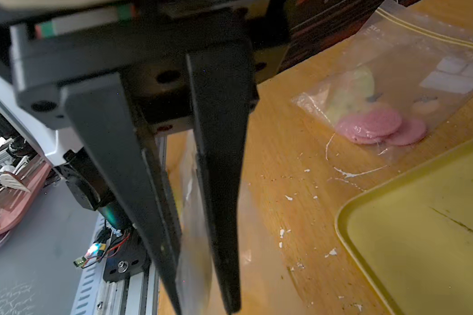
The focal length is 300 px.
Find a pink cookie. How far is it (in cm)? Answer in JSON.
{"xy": [410, 133], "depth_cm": 34.6}
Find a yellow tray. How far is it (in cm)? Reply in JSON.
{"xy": [428, 234], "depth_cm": 26.1}
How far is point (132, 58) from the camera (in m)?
0.089
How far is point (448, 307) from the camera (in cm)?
22.1
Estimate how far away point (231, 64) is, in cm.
9.3
